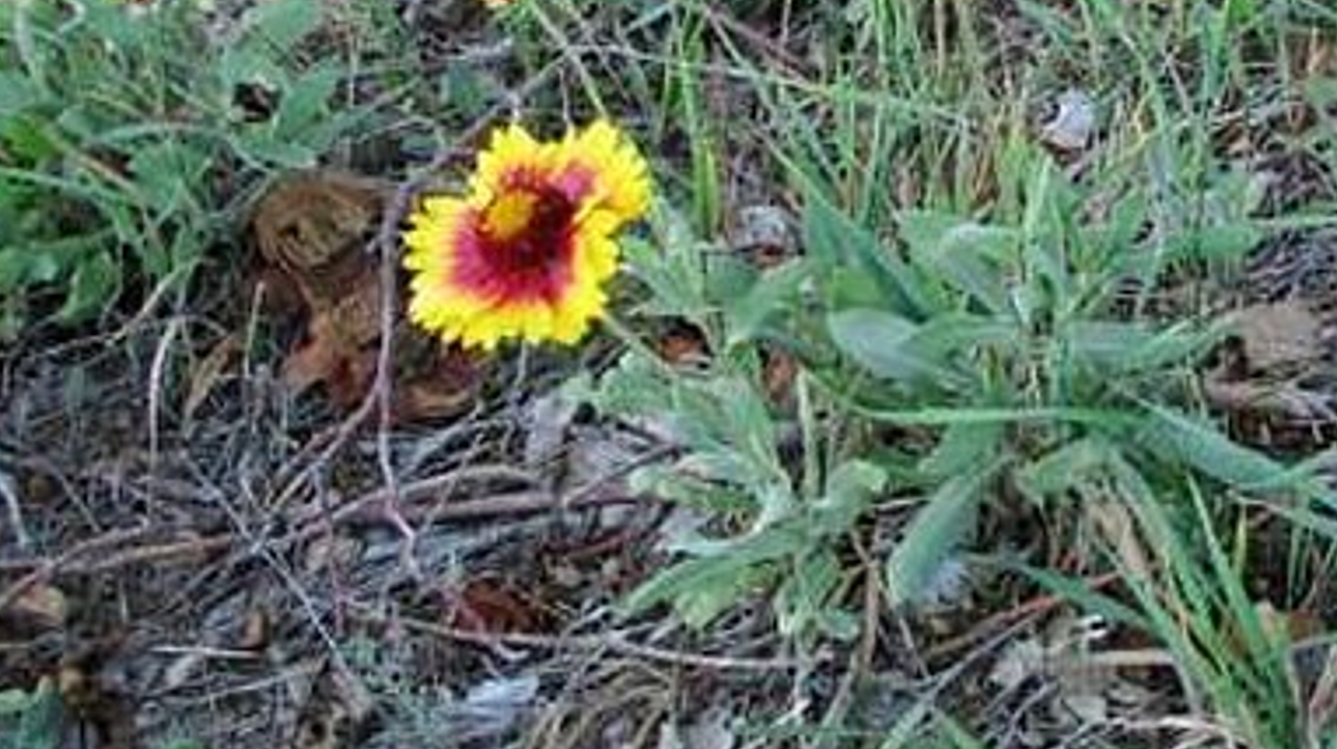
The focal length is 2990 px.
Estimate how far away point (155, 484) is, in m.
0.745
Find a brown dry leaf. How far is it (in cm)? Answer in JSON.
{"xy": [348, 299], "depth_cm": 76.4}
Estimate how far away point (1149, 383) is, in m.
0.685
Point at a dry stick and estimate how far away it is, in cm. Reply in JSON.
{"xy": [463, 509], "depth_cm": 72.5}
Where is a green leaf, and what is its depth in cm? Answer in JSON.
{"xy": [1212, 453], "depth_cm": 66.5}
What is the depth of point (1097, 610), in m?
0.659
